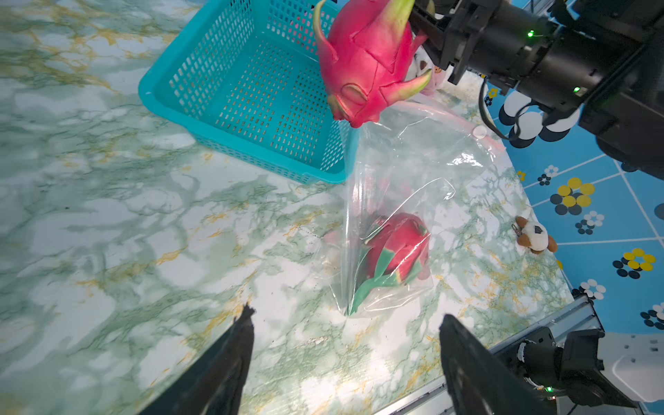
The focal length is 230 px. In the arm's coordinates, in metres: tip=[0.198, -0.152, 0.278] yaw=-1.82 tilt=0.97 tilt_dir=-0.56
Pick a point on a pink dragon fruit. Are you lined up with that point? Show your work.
Pink dragon fruit: at (367, 49)
Spot straight below the gripper: (264, 316)
Error right in the image ≈ 0.037 m
Error up in the image ≈ 0.213 m
Image right, in the arm's axes = (cos(yaw), sin(yaw)) = (cos(-1.82), sin(-1.82)) = (-0.247, -0.969)
Image up, in the arm's axes = (-sin(yaw), cos(yaw)) = (0.969, -0.247)
Move = error right × image right + error up × image up = 0.037 × (-0.247, -0.969) + 0.213 × (0.969, -0.247) = (0.197, -0.088) m
New position = tip + move = (0.198, -0.152) + (0.197, -0.088) = (0.395, -0.240) m
Distance to move = √(0.197² + (-0.088)²) = 0.216 m
Lined up (within 0.02 m)? 0.216 ≥ 0.02, so no
